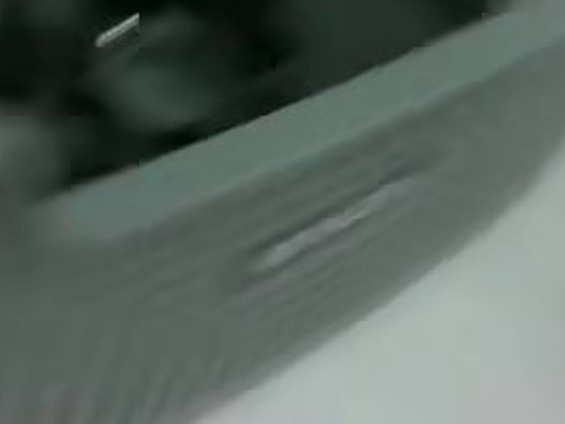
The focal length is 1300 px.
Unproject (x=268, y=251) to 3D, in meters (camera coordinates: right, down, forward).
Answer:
(-0.003, 0.008, 0.278)

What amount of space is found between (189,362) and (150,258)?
0.068m

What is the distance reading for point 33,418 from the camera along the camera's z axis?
0.897 feet

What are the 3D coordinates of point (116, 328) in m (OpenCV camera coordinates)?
(-0.033, 0.024, 0.261)

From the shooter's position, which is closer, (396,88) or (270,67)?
(396,88)

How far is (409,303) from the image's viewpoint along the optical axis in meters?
0.417

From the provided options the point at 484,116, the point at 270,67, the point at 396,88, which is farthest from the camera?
the point at 270,67

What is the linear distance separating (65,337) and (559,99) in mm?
164

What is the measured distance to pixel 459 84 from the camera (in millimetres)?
251

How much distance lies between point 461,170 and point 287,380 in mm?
91

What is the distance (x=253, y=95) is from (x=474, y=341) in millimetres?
106

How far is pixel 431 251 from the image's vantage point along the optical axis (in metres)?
0.383

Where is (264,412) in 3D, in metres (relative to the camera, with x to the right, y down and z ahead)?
(-0.005, 0.057, 0.377)

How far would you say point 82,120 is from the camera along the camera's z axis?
1.273 feet

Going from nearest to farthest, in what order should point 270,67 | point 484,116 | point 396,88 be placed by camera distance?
point 396,88 → point 484,116 → point 270,67

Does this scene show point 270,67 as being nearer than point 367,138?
No

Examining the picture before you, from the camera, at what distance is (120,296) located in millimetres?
248

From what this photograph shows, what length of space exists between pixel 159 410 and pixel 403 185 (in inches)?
3.19

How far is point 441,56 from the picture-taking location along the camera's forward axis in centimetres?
25.2

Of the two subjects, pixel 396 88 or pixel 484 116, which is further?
pixel 484 116

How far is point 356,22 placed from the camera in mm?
483

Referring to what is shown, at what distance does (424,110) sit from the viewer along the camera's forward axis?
0.272 m

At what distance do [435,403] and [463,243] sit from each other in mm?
60
